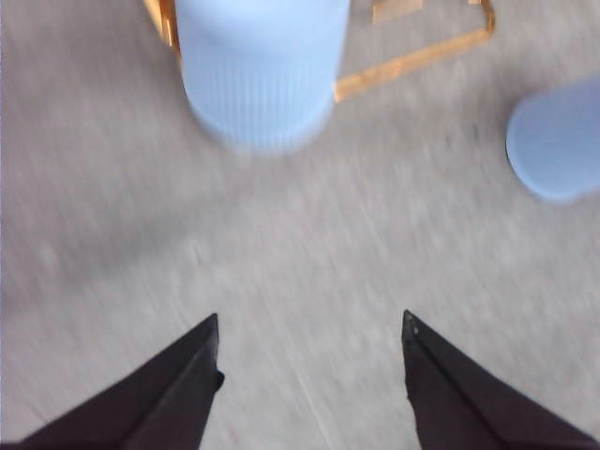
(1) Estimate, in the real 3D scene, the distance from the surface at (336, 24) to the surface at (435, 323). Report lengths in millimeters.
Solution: ~207 mm.
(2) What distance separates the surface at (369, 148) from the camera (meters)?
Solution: ~0.299 m.
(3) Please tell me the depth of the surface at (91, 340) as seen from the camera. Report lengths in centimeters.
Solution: ~24.4 cm.
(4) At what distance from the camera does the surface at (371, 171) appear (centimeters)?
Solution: ~29.7 cm.
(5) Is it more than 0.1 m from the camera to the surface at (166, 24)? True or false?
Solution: True.
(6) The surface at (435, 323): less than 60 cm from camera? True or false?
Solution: True.
